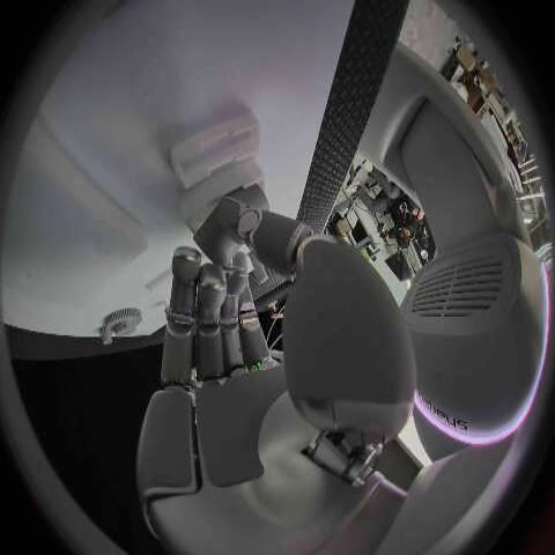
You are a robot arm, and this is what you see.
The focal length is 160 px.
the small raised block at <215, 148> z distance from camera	8.4 cm
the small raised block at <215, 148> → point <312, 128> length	8.6 cm
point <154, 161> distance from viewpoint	6.7 cm
